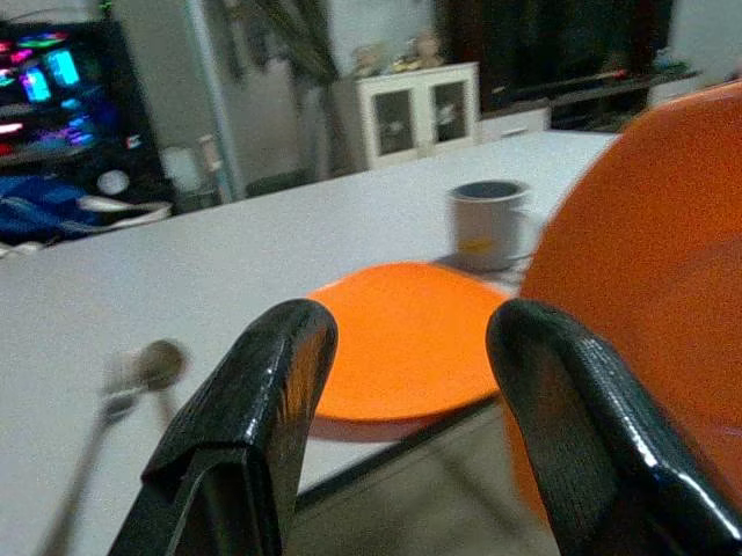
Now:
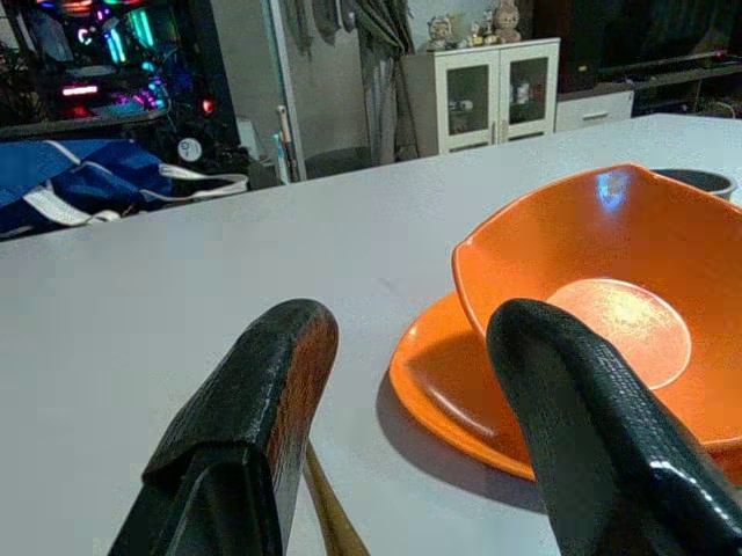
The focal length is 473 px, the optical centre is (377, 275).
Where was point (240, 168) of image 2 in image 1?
[165, 196]
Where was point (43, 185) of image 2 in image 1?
out of view
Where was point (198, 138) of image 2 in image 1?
[125, 170]
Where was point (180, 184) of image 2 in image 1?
[103, 215]
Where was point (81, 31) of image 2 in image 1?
[3, 71]
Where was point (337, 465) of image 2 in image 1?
hidden
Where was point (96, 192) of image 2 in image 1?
[19, 226]
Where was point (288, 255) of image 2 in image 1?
[192, 272]
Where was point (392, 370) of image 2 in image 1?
hidden
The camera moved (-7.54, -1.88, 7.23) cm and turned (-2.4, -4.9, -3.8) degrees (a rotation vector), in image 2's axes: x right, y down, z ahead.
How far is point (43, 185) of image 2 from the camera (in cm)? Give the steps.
Match in image 1: out of view, so can't triangulate
Estimated depth: about 74.5 cm
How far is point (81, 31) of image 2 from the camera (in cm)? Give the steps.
Match in image 1: (3, 71)
Lens distortion: small
Without the rotation = (3, 71) rotated by (2.4, 4.9, 3.8) degrees = (72, 38)
Disparity in x = 72 - 81 = -9 px, too small to triangulate
Estimated depth: about 103.5 cm
